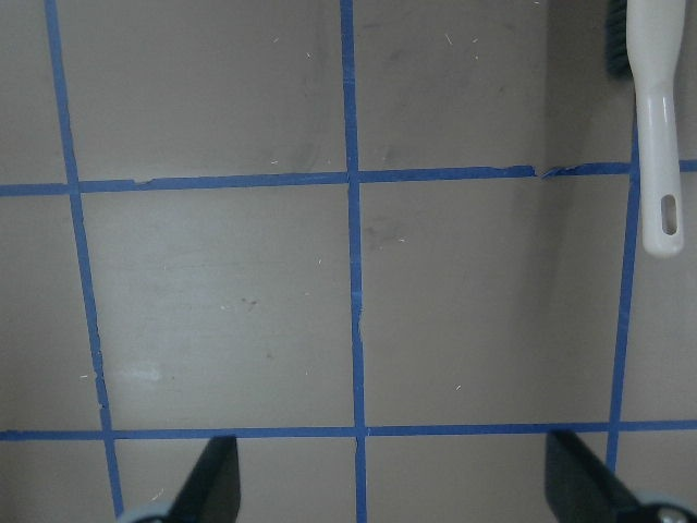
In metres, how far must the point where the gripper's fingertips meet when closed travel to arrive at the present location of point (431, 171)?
0.307

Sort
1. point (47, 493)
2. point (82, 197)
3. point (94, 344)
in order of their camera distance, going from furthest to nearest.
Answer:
point (47, 493), point (94, 344), point (82, 197)

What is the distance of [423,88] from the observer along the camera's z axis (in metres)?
0.415

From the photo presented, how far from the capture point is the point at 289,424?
486 millimetres

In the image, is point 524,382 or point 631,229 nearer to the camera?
point 631,229

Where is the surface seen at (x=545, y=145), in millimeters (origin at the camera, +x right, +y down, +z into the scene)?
(163, -98, 422)

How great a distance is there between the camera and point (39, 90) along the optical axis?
1.396 ft

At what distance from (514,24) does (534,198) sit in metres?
0.141

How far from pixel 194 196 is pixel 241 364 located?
160 mm

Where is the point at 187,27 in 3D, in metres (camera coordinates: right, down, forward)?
(-0.132, -0.192, 0.411)

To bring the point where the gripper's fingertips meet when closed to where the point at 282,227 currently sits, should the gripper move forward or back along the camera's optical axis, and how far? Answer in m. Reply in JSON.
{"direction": "forward", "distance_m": 0.284}

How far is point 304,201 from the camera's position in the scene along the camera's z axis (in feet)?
1.439

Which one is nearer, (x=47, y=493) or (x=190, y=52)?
(x=190, y=52)

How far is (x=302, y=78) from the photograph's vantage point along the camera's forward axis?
16.42 inches

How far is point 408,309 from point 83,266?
0.977ft

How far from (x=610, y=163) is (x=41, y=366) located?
54.7cm

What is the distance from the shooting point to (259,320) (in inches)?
18.26

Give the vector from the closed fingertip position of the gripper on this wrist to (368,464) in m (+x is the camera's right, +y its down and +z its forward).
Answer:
(0.006, 0.139, 0.332)

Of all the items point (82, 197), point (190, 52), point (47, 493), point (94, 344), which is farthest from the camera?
point (47, 493)

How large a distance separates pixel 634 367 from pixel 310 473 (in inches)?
12.62

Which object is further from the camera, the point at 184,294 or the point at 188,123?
the point at 184,294

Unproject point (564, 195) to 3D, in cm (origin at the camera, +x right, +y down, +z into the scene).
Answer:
(18.3, -5.8, 43.0)

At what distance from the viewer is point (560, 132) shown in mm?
419

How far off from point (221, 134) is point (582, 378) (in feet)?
1.280

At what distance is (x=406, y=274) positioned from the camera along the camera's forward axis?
44.9 cm

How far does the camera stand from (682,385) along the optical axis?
0.464m

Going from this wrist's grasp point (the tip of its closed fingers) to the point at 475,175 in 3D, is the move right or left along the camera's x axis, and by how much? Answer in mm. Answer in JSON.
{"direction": "right", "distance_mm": 94}
